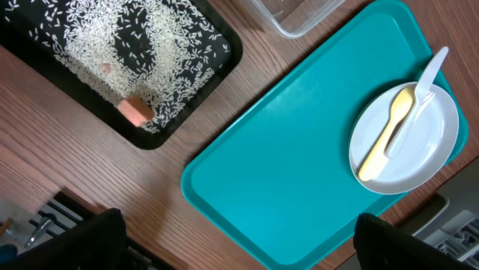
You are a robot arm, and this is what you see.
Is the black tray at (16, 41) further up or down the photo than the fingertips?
up
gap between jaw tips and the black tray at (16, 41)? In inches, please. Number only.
13.6
